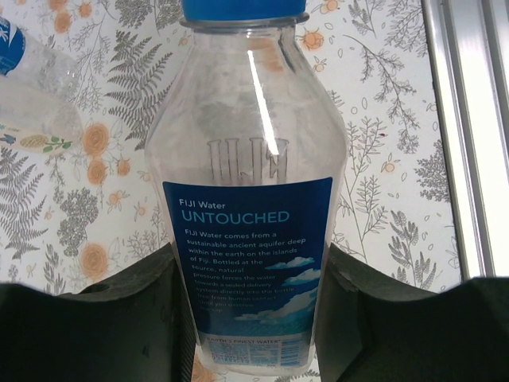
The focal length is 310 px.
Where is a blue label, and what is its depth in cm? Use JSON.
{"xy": [14, 35], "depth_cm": 32.0}
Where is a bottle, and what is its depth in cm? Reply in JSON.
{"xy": [29, 63], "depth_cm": 34.5}
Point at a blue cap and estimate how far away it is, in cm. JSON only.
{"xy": [209, 12], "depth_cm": 6.6}
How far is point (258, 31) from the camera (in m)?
0.068
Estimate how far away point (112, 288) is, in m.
0.075
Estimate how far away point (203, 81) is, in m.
0.074
